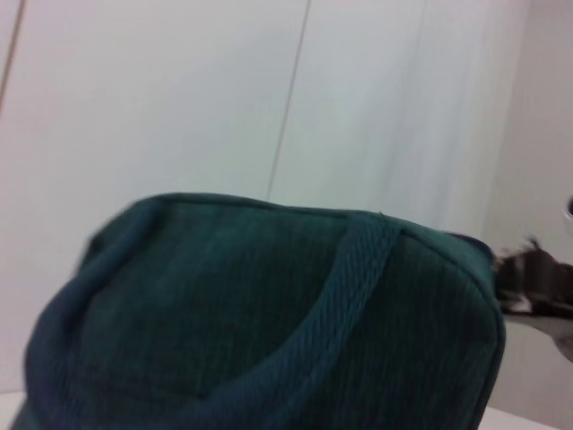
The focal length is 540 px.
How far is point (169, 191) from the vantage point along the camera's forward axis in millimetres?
599

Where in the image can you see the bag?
(268, 322)

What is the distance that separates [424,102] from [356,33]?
0.312m

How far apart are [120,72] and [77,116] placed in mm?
63

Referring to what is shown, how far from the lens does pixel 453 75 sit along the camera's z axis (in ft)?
3.956

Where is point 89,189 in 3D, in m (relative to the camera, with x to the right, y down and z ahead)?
(-0.181, -0.027, 0.518)

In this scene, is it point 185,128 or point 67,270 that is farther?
point 185,128

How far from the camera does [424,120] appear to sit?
112.4 centimetres

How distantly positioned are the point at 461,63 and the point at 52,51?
3.259 ft

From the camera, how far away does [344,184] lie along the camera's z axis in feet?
2.972

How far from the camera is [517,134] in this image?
1.589m

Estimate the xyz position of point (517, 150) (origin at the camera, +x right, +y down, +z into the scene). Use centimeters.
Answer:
(68.1, -19.5, 158.9)

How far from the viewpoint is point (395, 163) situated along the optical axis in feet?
3.440

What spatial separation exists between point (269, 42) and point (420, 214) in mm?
635

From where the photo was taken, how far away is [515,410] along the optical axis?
5.064 feet

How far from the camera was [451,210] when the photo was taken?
1.361m

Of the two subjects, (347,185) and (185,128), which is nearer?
(185,128)

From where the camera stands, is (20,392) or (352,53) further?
(352,53)
